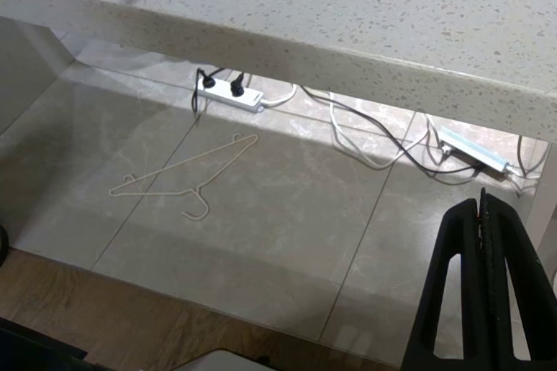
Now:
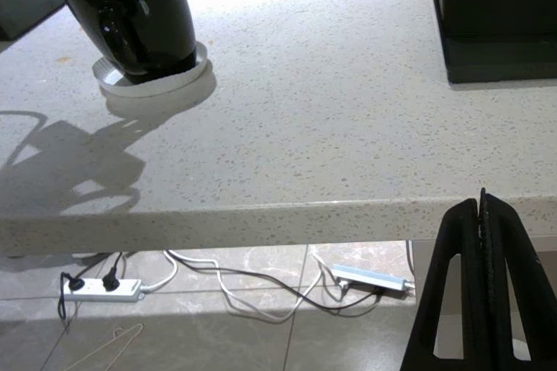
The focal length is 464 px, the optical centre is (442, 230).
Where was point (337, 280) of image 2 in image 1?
[440, 143]
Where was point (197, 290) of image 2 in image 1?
[309, 117]
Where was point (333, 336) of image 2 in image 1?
[424, 197]
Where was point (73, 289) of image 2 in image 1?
[205, 86]
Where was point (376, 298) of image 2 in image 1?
[474, 172]
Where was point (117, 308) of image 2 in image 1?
[239, 115]
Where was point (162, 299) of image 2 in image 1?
[278, 117]
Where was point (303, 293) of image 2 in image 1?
[405, 147]
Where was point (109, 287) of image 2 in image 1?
[234, 93]
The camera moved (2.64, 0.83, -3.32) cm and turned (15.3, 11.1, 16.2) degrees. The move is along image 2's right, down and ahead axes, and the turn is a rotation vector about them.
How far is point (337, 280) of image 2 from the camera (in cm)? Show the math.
In image 1: (440, 143)
Lens distortion: small
Corrected for the turn = (440, 143) rotated by (-15.3, -11.1, -16.2) degrees = (343, 283)
Shift in x = 343 - 337 = 6 px, too small to triangulate
Depth ≈ 139.4 cm
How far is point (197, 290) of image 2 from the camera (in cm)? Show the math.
In image 1: (309, 117)
Lens distortion: small
Corrected for the turn = (309, 117) rotated by (-15.3, -11.1, -16.2) degrees = (198, 295)
Shift in y = 295 - 290 = 5 px, too small to triangulate
Depth ≈ 136.3 cm
